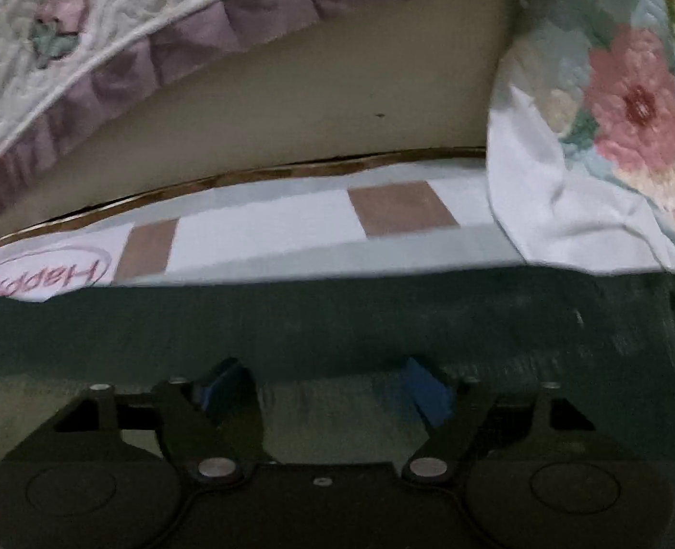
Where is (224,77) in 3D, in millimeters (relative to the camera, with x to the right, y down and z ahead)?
(-85, -153, 239)

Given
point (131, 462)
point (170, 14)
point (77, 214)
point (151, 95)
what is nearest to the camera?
point (131, 462)

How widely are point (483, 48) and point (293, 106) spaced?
0.580ft

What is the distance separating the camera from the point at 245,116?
0.27 m

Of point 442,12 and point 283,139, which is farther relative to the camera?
point 283,139

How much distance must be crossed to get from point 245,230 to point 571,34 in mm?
331

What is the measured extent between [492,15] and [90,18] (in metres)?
0.33

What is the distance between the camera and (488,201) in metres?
0.27

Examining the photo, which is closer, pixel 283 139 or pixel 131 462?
pixel 131 462

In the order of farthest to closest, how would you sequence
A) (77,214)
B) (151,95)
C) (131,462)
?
(77,214) > (151,95) > (131,462)

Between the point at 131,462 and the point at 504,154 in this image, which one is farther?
the point at 504,154

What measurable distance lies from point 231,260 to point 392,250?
0.10m

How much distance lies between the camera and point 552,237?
224mm

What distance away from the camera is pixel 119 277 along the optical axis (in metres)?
0.22

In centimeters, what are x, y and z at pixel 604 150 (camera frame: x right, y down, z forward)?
(27.7, -12.8, 28.0)

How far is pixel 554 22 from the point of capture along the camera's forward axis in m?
0.21

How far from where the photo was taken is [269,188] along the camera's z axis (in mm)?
291

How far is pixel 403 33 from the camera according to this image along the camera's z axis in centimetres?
23.4

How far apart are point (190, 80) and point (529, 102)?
0.934ft

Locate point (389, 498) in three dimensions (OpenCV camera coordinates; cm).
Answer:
(0.9, 3.5, 4.9)

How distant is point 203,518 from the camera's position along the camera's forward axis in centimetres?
4.2

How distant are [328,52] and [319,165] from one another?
0.10 m

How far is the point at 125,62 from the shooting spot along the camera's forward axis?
0.675 ft
